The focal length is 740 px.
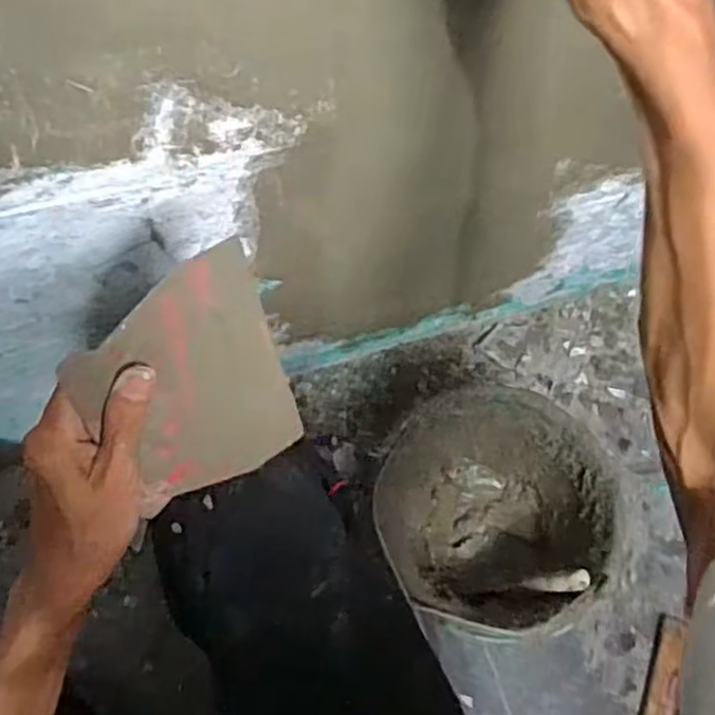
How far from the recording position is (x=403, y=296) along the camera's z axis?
0.933 meters

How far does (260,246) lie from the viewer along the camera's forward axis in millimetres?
738

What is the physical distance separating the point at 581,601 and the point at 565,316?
0.460 m

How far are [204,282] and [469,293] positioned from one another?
57.7 cm

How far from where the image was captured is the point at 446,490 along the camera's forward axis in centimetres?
96.8

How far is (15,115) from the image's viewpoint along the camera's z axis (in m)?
0.499

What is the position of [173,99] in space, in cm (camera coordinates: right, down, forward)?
(-13.2, -18.5, 53.3)

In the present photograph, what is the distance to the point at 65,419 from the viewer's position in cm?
43.0

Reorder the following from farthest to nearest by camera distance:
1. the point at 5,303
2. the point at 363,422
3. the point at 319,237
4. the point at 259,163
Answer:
the point at 363,422 > the point at 319,237 > the point at 5,303 > the point at 259,163

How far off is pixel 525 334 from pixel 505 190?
31.6cm

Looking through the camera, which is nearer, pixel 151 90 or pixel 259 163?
pixel 151 90

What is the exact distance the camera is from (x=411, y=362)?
1.054 metres

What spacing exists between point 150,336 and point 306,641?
24.1 cm

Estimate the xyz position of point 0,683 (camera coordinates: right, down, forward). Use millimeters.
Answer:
(-204, 187, 424)

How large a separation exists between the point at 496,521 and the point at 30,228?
643 millimetres

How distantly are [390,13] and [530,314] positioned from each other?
63.9 centimetres

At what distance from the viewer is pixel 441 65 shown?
0.593 m

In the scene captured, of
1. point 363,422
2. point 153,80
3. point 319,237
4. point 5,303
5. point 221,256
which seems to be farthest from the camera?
point 363,422

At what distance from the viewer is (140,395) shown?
44.2 cm

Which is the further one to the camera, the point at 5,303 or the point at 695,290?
the point at 5,303

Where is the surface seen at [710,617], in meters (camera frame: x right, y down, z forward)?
(0.156, 0.115, 0.329)

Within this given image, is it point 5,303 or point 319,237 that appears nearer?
point 5,303

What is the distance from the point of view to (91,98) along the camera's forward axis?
504mm
